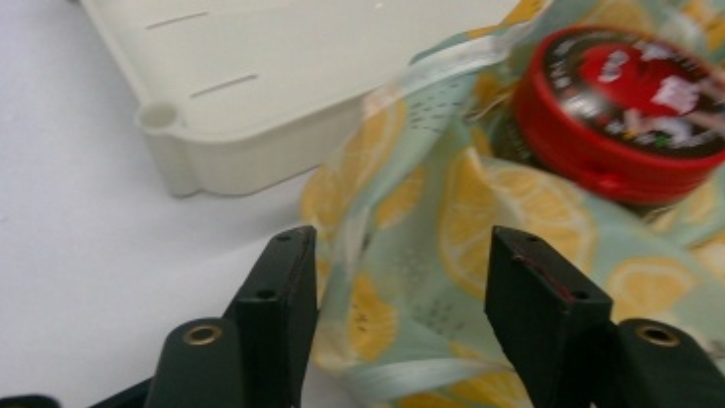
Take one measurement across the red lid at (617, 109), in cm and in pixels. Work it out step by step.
Real span ≈ 5.9 cm
Edge pixels: (529, 67), (723, 161)
Span in pixels = sqrt((723 - 529)^2 + (161 - 67)^2) = 216 px
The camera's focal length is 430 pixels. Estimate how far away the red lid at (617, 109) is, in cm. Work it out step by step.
Depth = focal length * real span / span in pixels = 430 * 5.9 / 216 = 11.7 cm
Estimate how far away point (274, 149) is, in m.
0.17
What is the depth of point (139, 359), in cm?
14.4
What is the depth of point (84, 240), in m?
0.17
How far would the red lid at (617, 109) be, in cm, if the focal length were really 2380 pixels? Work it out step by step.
Depth = focal length * real span / span in pixels = 2380 * 5.9 / 216 = 65.0 cm
